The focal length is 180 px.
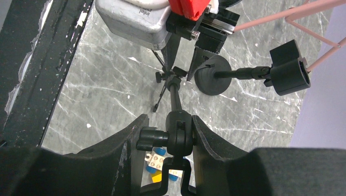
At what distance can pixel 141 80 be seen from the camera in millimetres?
420

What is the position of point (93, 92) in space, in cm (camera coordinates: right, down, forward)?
(-18.1, -1.0, 38.6)

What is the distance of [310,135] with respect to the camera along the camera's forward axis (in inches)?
22.59

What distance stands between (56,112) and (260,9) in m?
0.599

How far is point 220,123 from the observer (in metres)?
0.507

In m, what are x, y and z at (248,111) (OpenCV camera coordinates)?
(0.220, 0.043, 0.538)

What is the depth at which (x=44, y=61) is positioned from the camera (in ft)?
1.143

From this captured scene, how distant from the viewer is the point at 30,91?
344 millimetres

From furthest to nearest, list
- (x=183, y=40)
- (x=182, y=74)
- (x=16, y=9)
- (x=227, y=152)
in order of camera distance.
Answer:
(x=183, y=40) → (x=16, y=9) → (x=182, y=74) → (x=227, y=152)

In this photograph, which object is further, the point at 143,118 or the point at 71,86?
the point at 71,86

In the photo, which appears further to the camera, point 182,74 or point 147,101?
point 147,101

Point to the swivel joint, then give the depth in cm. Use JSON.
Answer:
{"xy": [178, 136], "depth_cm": 11.7}

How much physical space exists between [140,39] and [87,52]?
1.047ft

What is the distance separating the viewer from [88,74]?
1.244 ft

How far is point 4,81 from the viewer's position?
32.7 centimetres

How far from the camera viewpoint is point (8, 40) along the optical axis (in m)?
0.324

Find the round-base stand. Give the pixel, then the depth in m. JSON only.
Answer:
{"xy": [212, 75], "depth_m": 0.464}

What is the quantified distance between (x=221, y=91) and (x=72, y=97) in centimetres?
36.2

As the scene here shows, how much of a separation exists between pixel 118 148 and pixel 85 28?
37.3 cm
